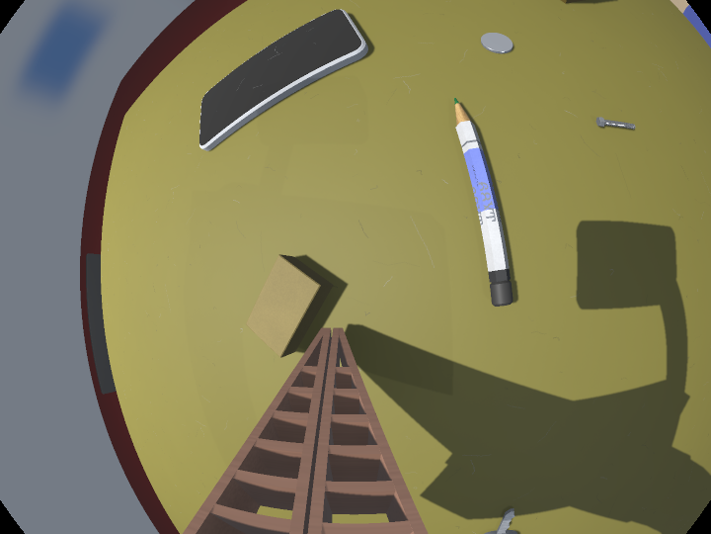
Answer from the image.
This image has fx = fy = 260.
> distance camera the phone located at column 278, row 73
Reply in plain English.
Judging by eye, the phone located at column 278, row 73 is 0.139m from the camera.
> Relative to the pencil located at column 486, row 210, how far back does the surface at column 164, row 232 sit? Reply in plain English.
The extra depth of the surface at column 164, row 232 over the pencil located at column 486, row 210 is 0.090m.
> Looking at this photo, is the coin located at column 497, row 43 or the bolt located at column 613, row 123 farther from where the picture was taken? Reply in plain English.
Of the coin located at column 497, row 43 and the bolt located at column 613, row 123, the one sitting further away is the coin.
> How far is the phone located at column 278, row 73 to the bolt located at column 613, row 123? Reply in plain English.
The straight-line distance between the phone located at column 278, row 73 and the bolt located at column 613, row 123 is 0.202m.
